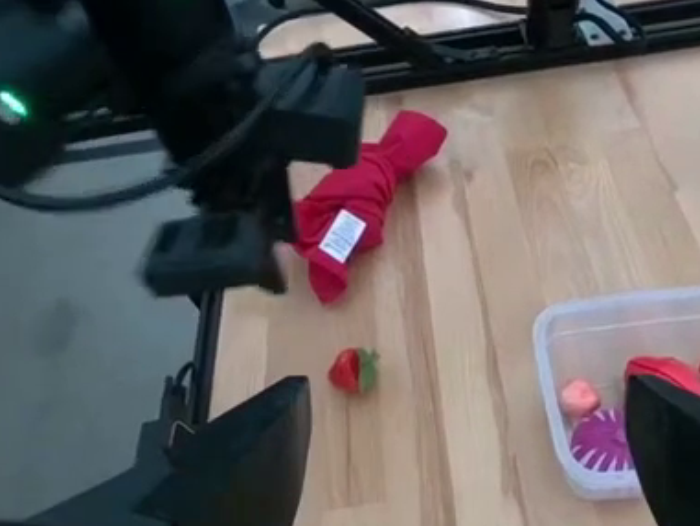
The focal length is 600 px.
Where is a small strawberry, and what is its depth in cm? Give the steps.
Position in the image: (355, 365)
Edges: (329, 370), (375, 370)
Apparent size = 375 - 329 = 46 px
Actual size ≈ 3.5 cm
Distance = focal length × actual size / apparent size = 600 × 3.5 / 46 = 45.7 cm
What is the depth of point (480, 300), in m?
0.502
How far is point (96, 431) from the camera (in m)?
1.398
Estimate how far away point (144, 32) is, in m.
0.250
